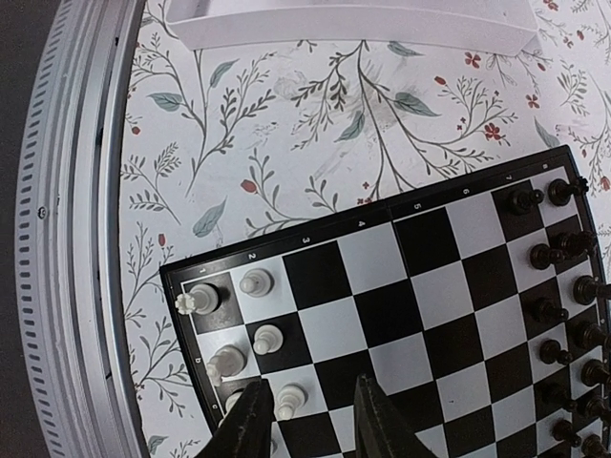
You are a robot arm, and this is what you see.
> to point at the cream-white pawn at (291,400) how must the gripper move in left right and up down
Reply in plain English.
In the plane normal to the approach direction, the tool must move to align with the cream-white pawn at (291,400) by 0.4 in to the left and 2.7 in down.
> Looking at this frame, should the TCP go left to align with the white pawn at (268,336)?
Yes.
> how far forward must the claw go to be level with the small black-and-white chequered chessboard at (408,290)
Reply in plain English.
Along the tool axis, the small black-and-white chequered chessboard at (408,290) sits beyond the tool tip by 3.0 in.
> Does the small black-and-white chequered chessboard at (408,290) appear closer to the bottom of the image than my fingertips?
No.
